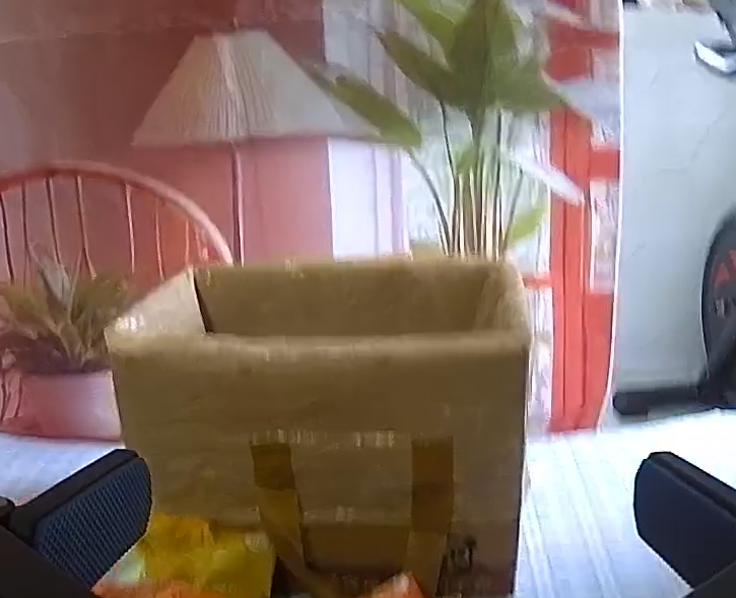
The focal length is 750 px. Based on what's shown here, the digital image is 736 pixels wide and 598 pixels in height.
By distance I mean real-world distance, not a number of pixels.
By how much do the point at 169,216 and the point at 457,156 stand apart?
0.34 m

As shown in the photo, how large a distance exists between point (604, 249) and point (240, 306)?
1.699 ft

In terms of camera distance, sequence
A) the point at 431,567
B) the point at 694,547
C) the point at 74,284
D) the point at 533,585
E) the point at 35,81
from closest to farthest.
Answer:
the point at 694,547 → the point at 431,567 → the point at 533,585 → the point at 35,81 → the point at 74,284

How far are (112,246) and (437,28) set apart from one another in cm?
45.0

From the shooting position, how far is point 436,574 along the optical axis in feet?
1.68

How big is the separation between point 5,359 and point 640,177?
5.138 ft

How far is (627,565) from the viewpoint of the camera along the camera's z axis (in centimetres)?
57.1

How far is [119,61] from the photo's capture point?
2.527 feet

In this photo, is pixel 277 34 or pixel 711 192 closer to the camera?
pixel 277 34

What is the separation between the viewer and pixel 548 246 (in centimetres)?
95.3

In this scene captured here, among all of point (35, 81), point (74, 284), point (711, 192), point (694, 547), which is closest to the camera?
point (694, 547)

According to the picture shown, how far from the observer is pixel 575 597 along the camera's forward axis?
542 mm

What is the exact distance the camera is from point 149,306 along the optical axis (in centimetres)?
58.8

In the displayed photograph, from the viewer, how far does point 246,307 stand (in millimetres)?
701

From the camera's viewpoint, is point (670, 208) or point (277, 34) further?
point (670, 208)

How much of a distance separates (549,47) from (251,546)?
676 millimetres

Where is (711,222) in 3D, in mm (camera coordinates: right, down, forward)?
(908, -197, 1863)

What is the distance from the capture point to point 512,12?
0.85 metres

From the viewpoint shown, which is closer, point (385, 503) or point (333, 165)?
point (385, 503)

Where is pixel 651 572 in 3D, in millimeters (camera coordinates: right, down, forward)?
(227, 222, 556)

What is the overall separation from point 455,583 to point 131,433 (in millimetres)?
265

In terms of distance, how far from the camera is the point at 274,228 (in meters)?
0.87

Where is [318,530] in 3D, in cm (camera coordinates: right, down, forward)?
(-3.6, 16.8, 53.3)
